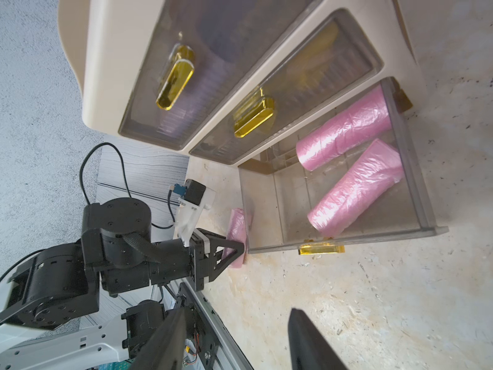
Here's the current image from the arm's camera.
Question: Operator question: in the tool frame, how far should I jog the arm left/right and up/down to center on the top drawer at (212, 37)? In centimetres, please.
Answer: left: 1.7 and up: 11.1

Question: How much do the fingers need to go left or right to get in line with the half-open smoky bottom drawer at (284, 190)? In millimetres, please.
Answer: right: 69

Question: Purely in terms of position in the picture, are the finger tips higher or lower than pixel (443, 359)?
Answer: Higher

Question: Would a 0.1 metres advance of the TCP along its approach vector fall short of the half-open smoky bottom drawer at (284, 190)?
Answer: Yes

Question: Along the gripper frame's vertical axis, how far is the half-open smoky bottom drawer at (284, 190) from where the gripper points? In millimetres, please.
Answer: down: 49

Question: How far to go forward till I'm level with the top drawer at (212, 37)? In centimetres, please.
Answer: 8.6

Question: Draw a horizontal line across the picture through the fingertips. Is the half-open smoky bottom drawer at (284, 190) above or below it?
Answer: Above

